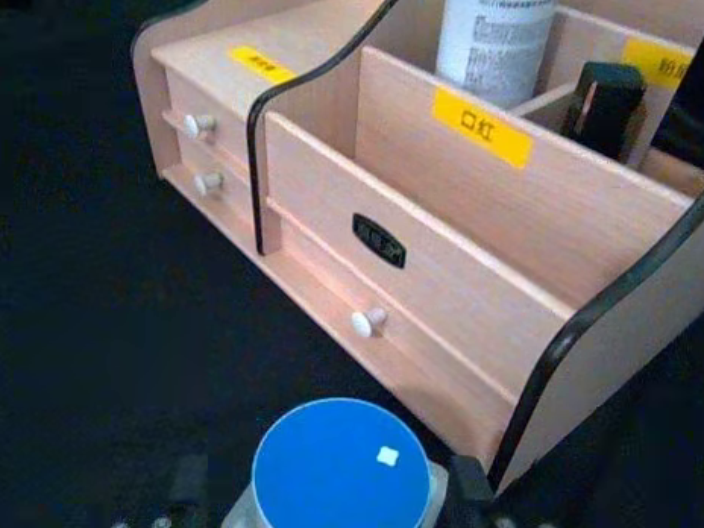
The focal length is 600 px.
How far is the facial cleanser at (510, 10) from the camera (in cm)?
23.7
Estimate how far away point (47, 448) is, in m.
0.250
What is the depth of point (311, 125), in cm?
28.8
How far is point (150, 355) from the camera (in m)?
0.284
